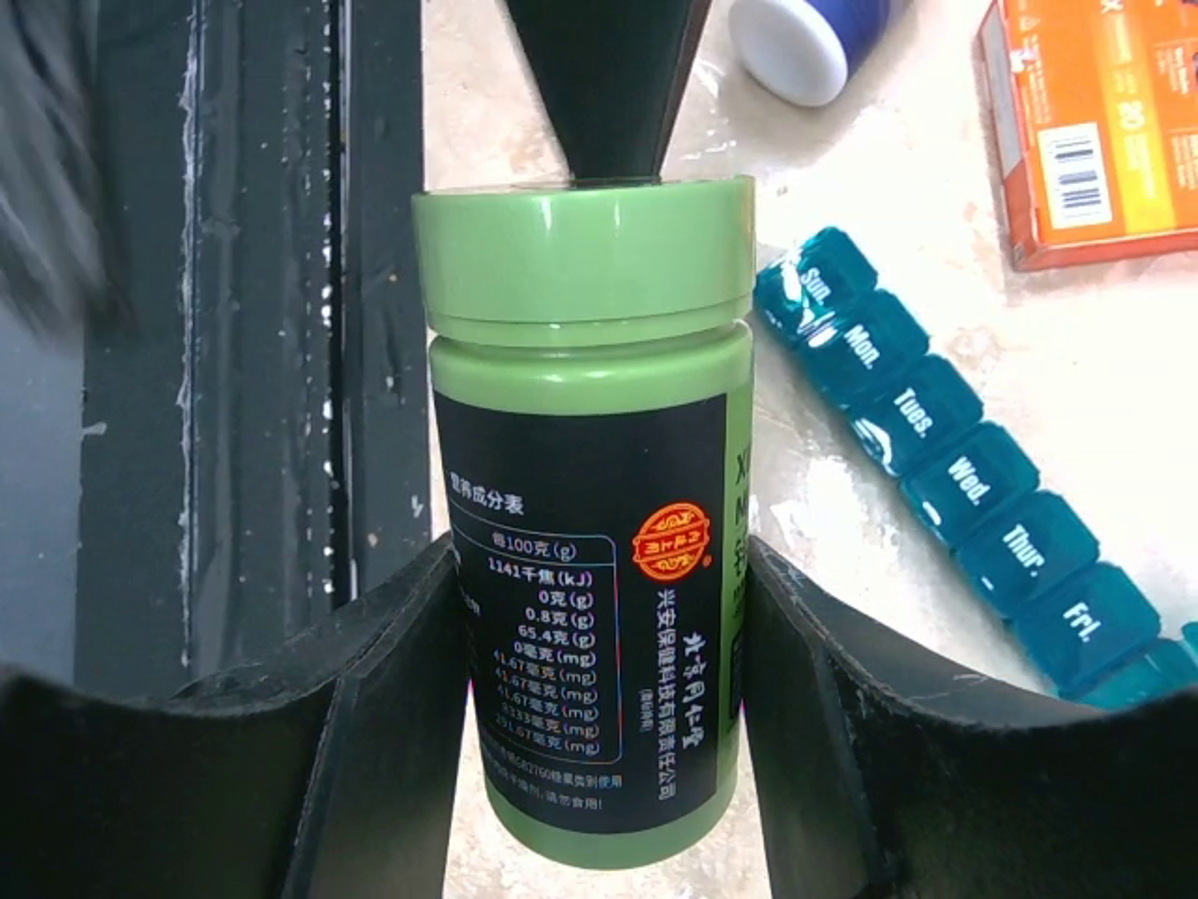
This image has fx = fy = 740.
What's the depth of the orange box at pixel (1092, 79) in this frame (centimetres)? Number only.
25.0
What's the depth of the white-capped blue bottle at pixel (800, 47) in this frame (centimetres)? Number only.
25.5
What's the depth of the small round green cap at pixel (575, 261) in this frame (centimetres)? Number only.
8.8
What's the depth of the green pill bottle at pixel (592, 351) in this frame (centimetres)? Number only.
9.3
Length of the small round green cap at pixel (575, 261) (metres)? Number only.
0.045
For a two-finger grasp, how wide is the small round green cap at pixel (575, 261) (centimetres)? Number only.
1.7
